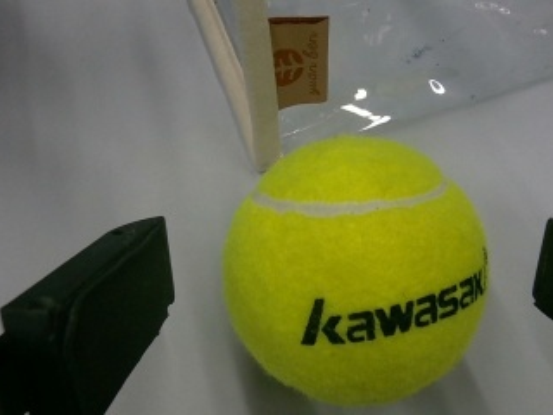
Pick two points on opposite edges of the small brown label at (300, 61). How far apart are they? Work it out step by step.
Real size ≈ 1.7 cm
Edge pixels: (273, 63), (327, 61)
Size in pixels = √((327 − 273)² + (63 − 61)²) = 54 px
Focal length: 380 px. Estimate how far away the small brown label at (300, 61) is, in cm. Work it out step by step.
Depth = focal length × real size / size in pixels = 380 × 1.7 / 54 = 12.0 cm
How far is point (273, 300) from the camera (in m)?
0.07
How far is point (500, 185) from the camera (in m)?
0.15
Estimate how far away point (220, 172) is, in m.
0.15
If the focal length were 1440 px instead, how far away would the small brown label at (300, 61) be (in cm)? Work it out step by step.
Depth = focal length × real size / size in pixels = 1440 × 1.7 / 54 = 45.3 cm
